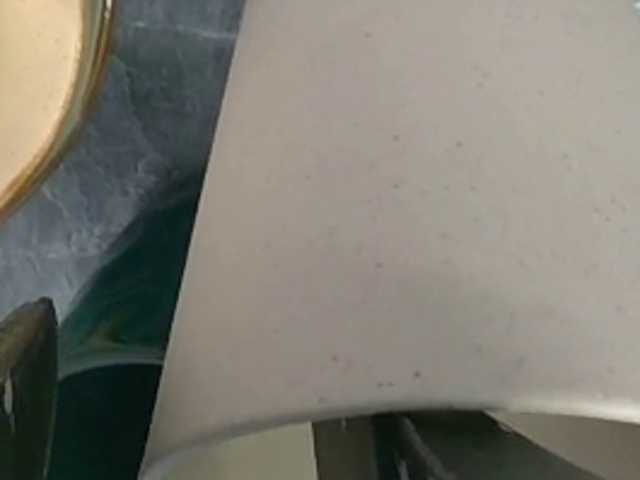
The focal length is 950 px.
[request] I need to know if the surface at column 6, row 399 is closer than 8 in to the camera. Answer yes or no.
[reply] yes
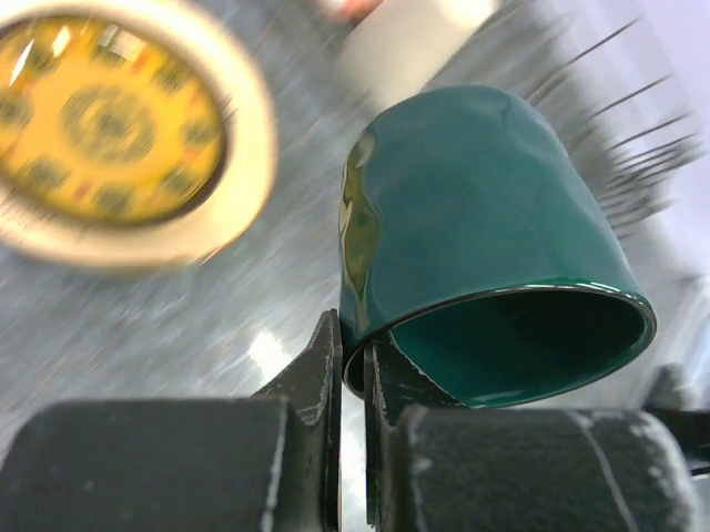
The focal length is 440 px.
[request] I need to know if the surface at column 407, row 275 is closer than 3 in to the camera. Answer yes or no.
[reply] no
